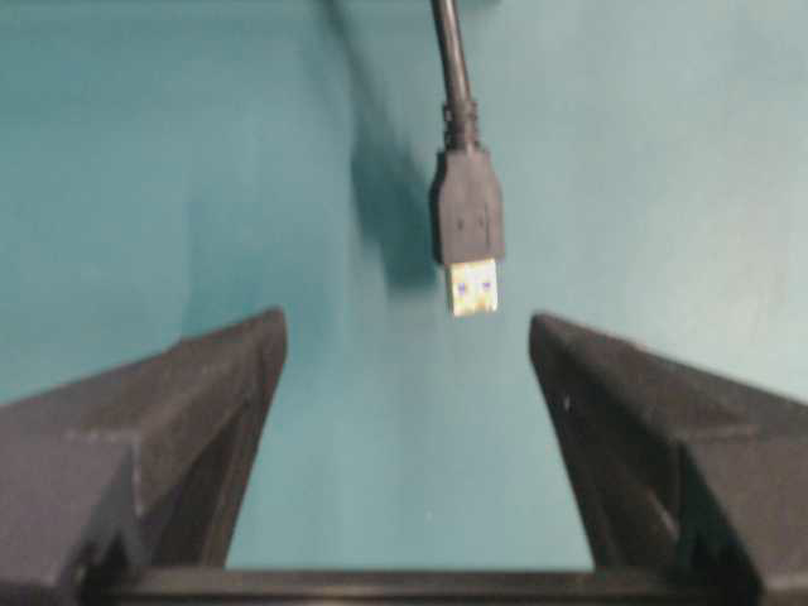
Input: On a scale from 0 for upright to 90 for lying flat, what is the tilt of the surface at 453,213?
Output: 88 degrees
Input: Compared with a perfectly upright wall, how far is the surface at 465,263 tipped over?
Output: 68 degrees
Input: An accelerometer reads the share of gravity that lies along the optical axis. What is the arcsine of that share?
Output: 77 degrees
